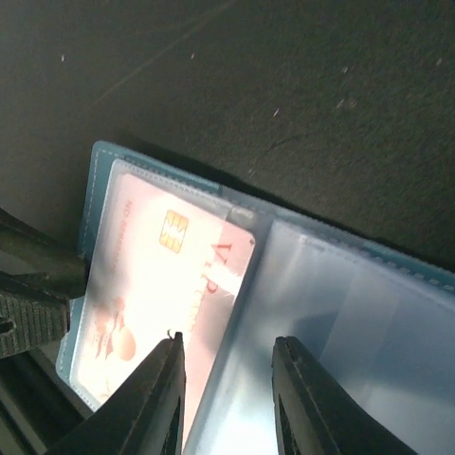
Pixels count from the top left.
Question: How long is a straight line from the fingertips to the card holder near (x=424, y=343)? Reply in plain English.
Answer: The card holder near (x=424, y=343) sits 4.5 cm from the gripper's fingertips.

